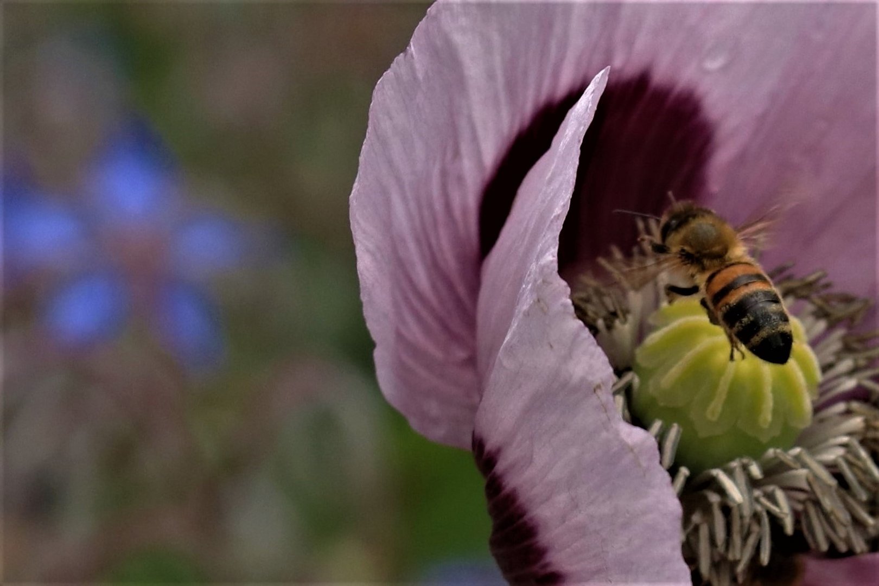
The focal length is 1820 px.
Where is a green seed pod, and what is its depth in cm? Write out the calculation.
Location: (720, 389)
Endpoints: (636, 357), (809, 421)
Apparent span = sqrt((809 - 636)**2 + (421 - 357)**2) = 184 px
Real span ~ 1.2 cm
Distance from the camera = focal length * real span / apparent span = 1820 * 1.2 / 184 = 11.9 cm
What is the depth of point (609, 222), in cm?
13.4
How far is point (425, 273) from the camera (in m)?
0.12
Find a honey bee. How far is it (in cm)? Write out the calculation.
Location: (724, 279)
Endpoints: (672, 205), (786, 361)
Apparent span = sqrt((786 - 672)**2 + (361 - 205)**2) = 193 px
Real span ~ 1.3 cm
Distance from the camera = focal length * real span / apparent span = 1820 * 1.3 / 193 = 12.3 cm
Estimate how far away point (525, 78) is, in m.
0.12
